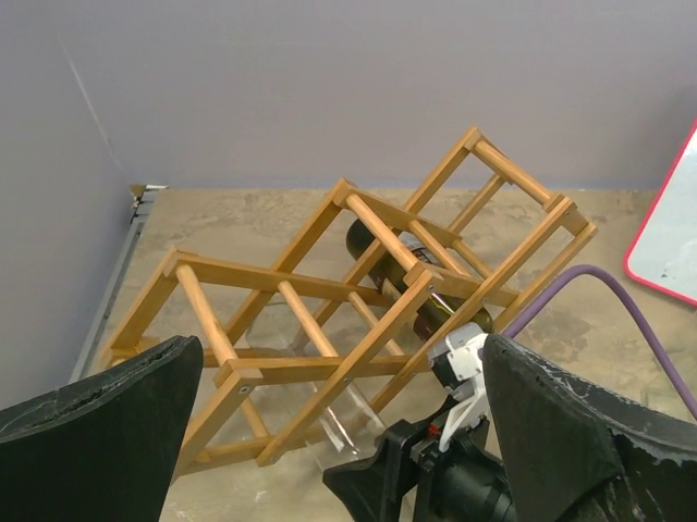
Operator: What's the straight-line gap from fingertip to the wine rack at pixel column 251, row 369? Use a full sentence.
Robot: Measured at the fingertips, my distance to the wine rack at pixel column 251, row 369 is 170 mm.
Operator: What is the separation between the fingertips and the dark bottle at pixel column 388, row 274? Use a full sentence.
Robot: The distance separating the dark bottle at pixel column 388, row 274 from the fingertips is 378 mm.
